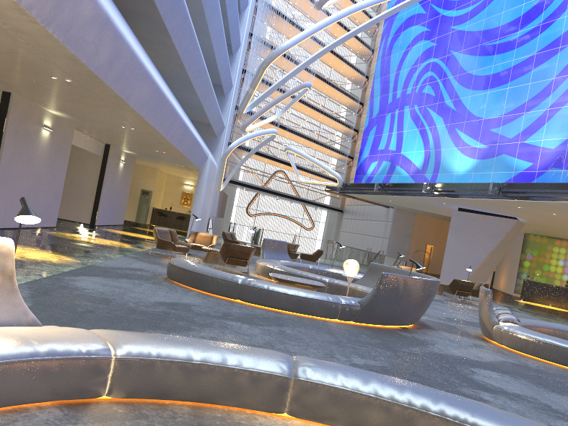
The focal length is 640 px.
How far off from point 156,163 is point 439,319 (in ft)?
72.1

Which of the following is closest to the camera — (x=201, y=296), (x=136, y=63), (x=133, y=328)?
(x=133, y=328)

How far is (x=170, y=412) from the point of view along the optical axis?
4482 millimetres

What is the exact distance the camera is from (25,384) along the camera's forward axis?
12.7 ft

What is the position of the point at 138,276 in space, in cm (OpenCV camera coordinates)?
(-272, 120, 1189)

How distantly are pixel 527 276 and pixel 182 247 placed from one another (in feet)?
73.5

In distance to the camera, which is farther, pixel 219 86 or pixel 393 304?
pixel 219 86

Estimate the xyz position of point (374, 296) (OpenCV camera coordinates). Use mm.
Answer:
(1557, 1431, 11041)

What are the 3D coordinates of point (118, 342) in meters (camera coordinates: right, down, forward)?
(-1.18, 0.92, 4.51)

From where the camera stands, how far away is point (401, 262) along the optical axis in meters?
41.3

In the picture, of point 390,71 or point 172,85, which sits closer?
point 172,85

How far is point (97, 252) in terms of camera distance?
49.8ft

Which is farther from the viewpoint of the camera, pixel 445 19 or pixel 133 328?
pixel 445 19

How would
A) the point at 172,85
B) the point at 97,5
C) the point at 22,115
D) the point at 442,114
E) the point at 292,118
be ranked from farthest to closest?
the point at 292,118
the point at 442,114
the point at 172,85
the point at 22,115
the point at 97,5

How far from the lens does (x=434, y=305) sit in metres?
18.9

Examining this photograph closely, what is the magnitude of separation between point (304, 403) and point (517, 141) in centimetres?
2523

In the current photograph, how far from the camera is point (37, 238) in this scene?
51.6 feet

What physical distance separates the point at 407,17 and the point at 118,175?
21.0m

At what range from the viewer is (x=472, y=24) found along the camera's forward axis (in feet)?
107

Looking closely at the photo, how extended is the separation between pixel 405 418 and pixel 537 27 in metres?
26.9

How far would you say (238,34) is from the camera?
3657 cm

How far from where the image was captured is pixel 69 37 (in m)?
9.29

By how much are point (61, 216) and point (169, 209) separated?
17.0m
